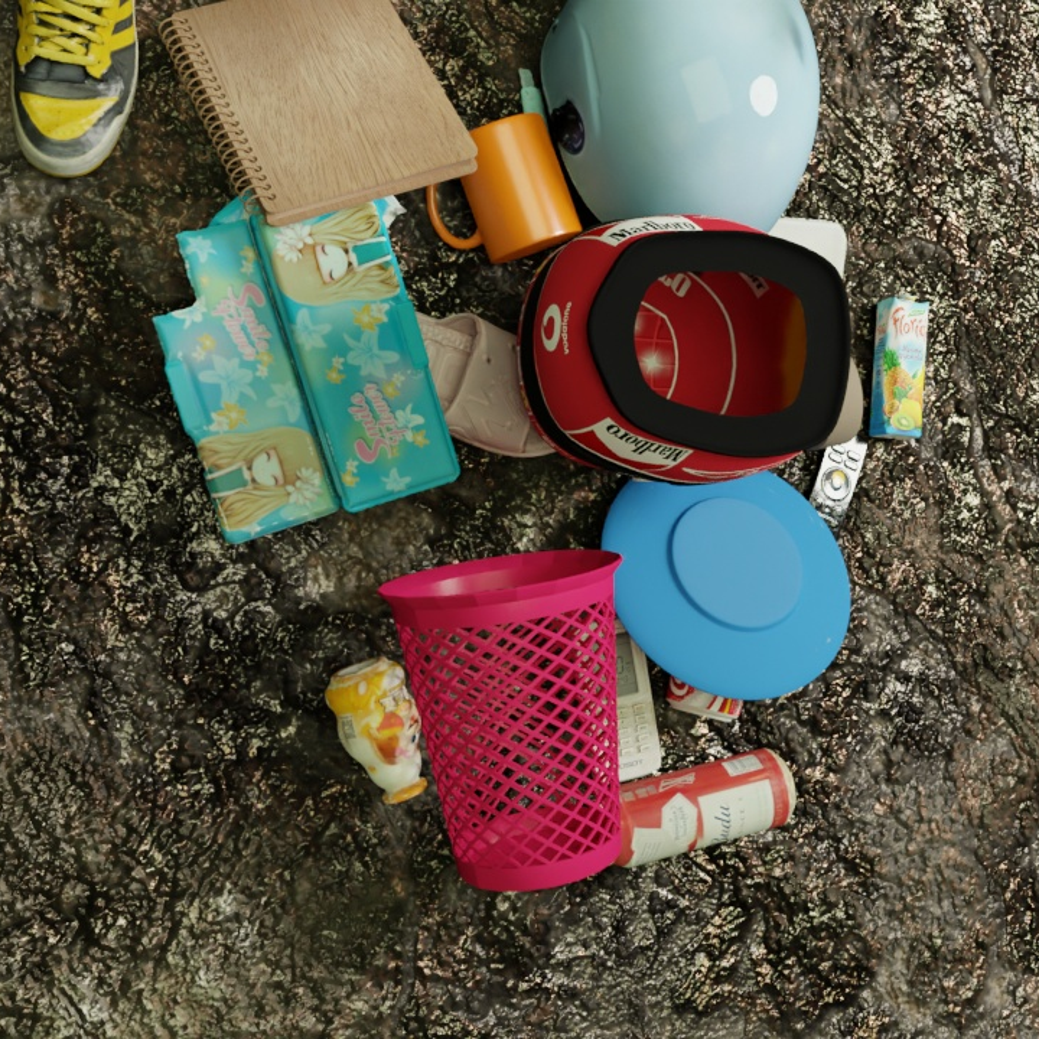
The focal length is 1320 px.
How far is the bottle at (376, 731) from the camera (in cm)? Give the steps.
Opposite edges: (358, 663), (404, 801)
Physical span ~ 11.2 cm
Span in pixels = sqrt((404 - 358)**2 + (801 - 663)**2) = 145 px
Depth = focal length * physical span / span in pixels = 1320 * 11.2 / 145 = 102.0 cm
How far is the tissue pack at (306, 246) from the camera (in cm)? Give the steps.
Opposite edges: (210, 223), (386, 228)
Physical span ~ 13.2 cm
Span in pixels = sqrt((386 - 210)**2 + (228 - 223)**2) = 176 px
Depth = focal length * physical span / span in pixels = 1320 * 13.2 / 176 = 99.0 cm
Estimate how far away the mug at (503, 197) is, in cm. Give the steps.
Opposite edges: (429, 218), (561, 170)
Physical span ~ 11.2 cm
Span in pixels = sqrt((561 - 429)**2 + (218 - 170)**2) = 140 px
Depth = focal length * physical span / span in pixels = 1320 * 11.2 / 140 = 105.6 cm
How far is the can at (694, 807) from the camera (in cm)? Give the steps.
Opposite edges: (622, 827), (793, 780)
Physical span ~ 14.9 cm
Span in pixels = sqrt((793 - 622)**2 + (827 - 780)**2) = 177 px
Depth = focal length * physical span / span in pixels = 1320 * 14.9 / 177 = 111.1 cm
